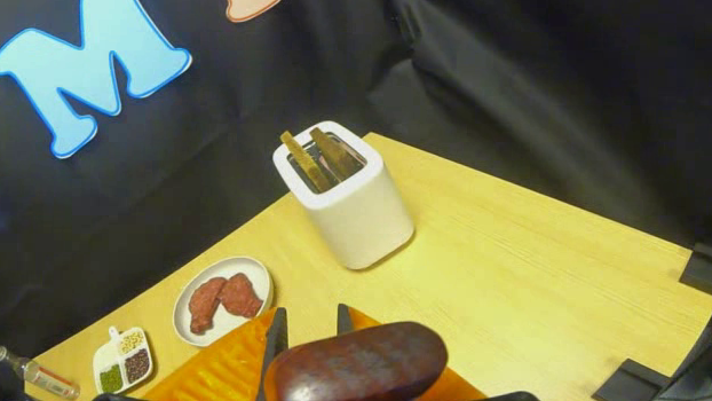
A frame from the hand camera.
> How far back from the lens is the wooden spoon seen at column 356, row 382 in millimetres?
64
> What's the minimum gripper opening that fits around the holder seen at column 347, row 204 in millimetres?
123
